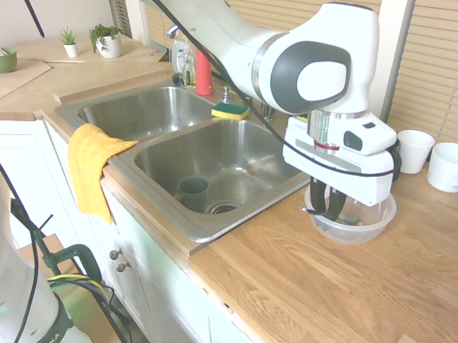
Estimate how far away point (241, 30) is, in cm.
46.1
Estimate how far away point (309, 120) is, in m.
0.493
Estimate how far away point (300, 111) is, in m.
0.417
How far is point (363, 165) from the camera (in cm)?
46.3
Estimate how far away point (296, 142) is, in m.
0.572
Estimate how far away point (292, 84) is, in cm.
38.6
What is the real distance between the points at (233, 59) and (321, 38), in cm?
12.6
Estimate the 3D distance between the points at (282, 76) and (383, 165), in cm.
18.5
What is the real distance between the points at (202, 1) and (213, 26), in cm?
3.3
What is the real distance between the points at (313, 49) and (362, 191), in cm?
20.8
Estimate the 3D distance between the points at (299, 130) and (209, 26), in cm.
21.3
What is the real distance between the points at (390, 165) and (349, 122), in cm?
8.2
